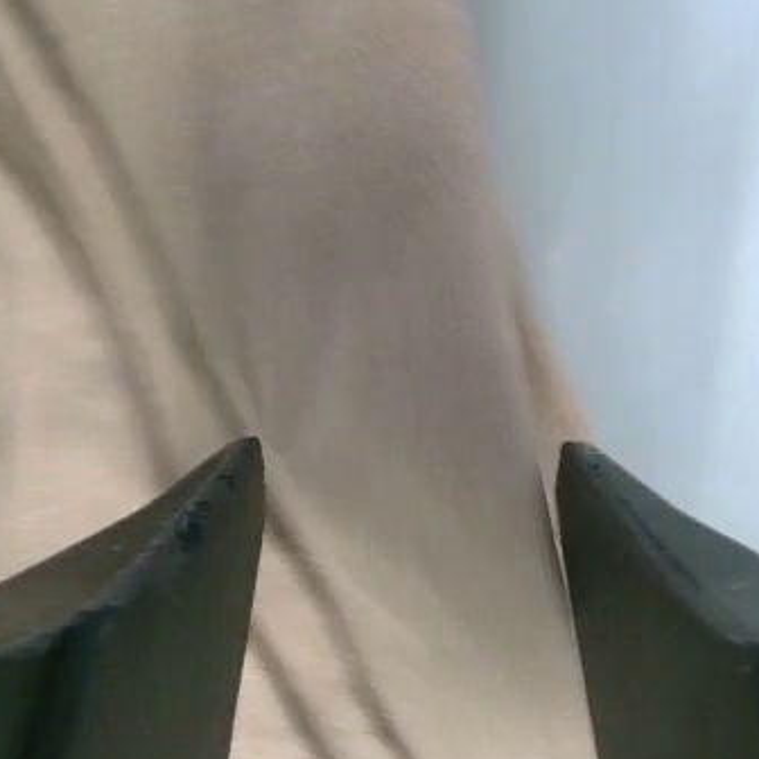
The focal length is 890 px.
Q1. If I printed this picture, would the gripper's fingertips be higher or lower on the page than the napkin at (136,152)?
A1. lower

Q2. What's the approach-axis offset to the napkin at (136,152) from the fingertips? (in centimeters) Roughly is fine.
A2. approximately 4 cm

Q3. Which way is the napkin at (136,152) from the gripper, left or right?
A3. left

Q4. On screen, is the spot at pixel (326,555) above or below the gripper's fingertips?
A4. below

